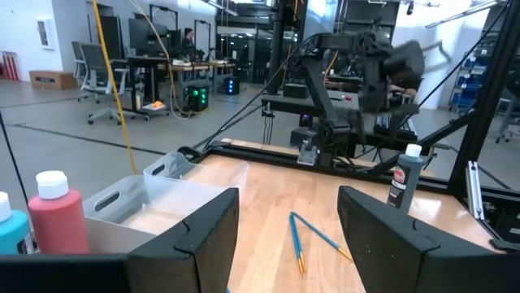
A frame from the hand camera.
Which direction, left or right, do you sweep the blue bottle at (15, 230) to get it farther from the gripper, as the camera sees it? Left.
If the pink-red bottle at (57, 204) were pushed to the left in the image, would it end up nearer the photo's centre? No.
